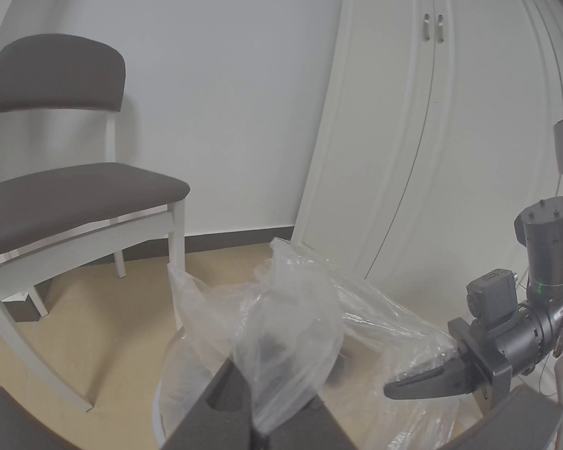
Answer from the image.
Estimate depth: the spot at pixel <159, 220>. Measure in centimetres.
Approximately 29.7 centimeters.
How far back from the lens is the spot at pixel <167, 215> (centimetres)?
The depth is 31.2 centimeters.
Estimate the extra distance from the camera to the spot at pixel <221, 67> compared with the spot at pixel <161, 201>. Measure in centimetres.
The spot at pixel <221, 67> sits 33.7 centimeters further back.
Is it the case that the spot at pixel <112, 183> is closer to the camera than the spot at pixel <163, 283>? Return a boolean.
True
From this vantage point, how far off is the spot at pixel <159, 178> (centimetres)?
Close to 31.8 centimeters.
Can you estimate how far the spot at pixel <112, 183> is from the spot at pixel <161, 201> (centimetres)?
Roughly 9.7 centimeters.
